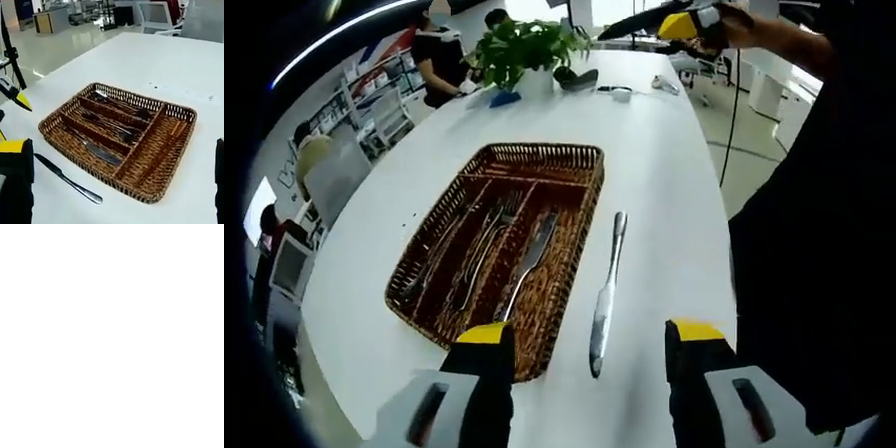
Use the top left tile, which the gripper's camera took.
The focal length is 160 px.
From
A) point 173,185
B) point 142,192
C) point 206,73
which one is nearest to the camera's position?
point 142,192

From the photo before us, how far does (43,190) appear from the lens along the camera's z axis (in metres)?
0.34

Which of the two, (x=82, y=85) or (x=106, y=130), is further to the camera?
(x=82, y=85)

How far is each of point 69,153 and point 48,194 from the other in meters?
0.12

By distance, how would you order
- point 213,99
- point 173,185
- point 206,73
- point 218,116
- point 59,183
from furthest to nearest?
point 206,73 → point 213,99 → point 218,116 → point 59,183 → point 173,185

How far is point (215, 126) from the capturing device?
1.335ft

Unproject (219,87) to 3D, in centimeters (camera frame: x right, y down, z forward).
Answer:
(40.9, -7.1, 53.1)

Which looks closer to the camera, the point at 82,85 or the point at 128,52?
the point at 82,85

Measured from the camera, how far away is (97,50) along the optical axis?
984 mm

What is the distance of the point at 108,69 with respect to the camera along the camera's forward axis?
29.49 inches

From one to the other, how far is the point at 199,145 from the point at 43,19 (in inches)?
208.22

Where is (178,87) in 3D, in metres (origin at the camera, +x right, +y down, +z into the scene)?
(0.246, -0.083, 0.575)

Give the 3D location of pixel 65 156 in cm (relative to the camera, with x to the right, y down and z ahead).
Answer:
(-12.0, 12.0, 40.9)

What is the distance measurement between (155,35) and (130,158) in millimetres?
1046

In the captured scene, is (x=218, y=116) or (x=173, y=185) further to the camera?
(x=218, y=116)

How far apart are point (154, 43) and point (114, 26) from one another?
11.433 ft

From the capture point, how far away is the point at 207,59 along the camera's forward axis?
71.4 cm

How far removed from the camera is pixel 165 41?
3.199 ft

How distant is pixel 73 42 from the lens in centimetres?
342.6

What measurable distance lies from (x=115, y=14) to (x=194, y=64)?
13.144ft

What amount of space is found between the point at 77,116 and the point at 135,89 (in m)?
0.24

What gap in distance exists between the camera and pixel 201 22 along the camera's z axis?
1.10 meters

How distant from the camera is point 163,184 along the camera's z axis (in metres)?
0.32
